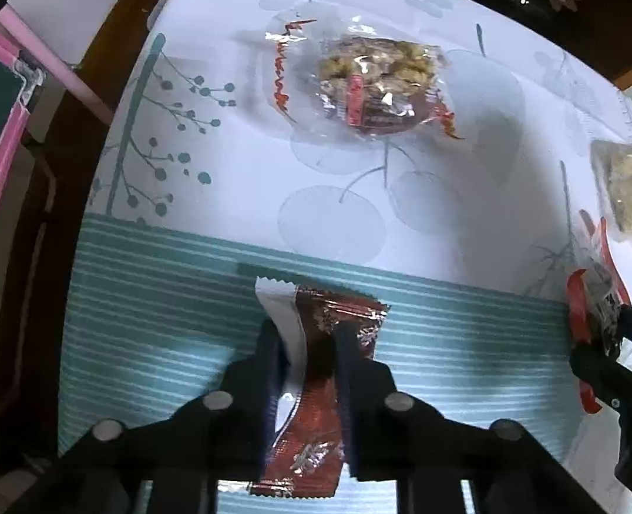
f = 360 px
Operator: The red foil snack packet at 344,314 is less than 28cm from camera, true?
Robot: Yes
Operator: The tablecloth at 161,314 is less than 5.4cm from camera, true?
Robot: No
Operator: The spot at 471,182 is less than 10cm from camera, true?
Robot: No
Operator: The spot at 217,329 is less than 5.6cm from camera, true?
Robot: No
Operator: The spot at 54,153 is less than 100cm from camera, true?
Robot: Yes
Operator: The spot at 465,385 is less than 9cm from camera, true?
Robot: No
